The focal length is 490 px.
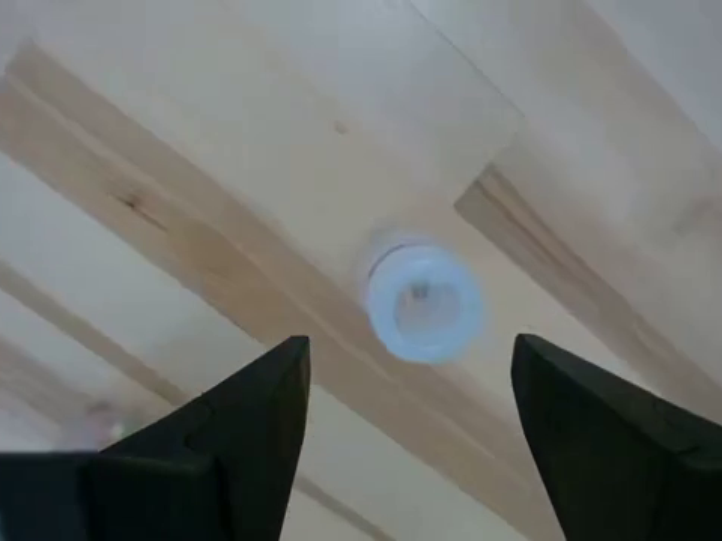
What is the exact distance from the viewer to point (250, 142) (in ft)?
0.600

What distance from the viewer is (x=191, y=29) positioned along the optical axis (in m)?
0.172

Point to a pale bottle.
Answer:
(421, 302)

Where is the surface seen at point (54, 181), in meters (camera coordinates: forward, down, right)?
(0.180, -0.033, -0.113)

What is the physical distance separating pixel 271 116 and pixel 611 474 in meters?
0.157

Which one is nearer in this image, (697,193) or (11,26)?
(11,26)

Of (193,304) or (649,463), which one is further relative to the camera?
(193,304)

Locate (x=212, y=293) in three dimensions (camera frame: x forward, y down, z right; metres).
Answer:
(0.196, 0.009, -0.059)

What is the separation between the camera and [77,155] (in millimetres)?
179

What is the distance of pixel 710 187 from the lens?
0.201m

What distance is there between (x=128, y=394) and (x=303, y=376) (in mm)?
142

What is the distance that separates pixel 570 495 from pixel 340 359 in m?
0.134

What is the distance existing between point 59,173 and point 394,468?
18.4 centimetres

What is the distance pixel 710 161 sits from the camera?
198 mm

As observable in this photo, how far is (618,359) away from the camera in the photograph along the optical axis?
8.61 inches

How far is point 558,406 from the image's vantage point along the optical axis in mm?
84

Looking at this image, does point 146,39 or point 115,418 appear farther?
point 115,418

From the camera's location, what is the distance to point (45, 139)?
0.580 feet
